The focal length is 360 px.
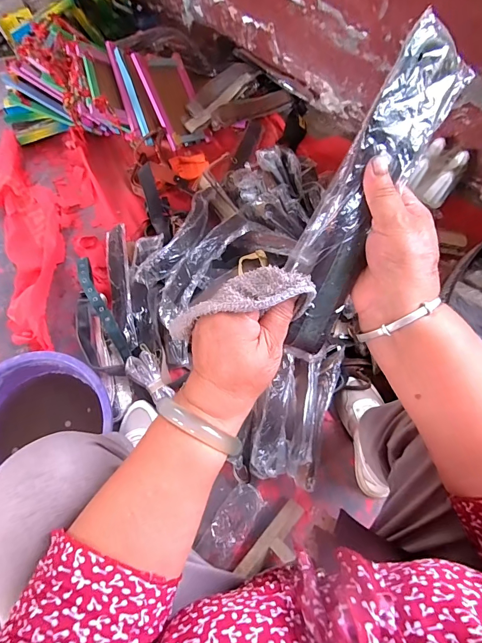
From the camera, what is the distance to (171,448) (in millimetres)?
260

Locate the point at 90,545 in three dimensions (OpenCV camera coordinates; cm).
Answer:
(-10.3, 15.4, 24.7)

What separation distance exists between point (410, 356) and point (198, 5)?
4.042 feet

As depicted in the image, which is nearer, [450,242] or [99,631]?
[99,631]

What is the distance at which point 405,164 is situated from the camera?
28.0cm

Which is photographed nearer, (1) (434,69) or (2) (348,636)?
(2) (348,636)

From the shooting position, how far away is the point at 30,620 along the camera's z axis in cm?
23.1

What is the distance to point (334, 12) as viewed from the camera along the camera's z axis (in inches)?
32.40

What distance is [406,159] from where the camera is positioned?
279mm

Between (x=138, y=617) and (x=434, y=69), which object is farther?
(x=434, y=69)

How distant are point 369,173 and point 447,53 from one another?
0.105m

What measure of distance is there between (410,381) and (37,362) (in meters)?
0.691

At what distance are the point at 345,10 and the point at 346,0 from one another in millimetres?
18

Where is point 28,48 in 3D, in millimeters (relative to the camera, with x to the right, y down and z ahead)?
(-531, -682, 886)

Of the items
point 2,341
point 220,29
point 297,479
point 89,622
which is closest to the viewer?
point 89,622

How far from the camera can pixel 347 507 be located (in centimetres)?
73.6

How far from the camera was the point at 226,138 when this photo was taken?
3.284 ft

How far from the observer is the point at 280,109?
3.417 ft

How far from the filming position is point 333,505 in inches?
29.08

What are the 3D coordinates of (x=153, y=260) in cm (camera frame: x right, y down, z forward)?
(-17.8, -12.3, 72.4)

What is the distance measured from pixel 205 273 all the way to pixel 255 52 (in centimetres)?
74.1

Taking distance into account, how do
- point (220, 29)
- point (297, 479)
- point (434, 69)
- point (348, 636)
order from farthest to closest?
point (220, 29)
point (297, 479)
point (434, 69)
point (348, 636)

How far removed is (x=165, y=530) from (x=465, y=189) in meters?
1.081
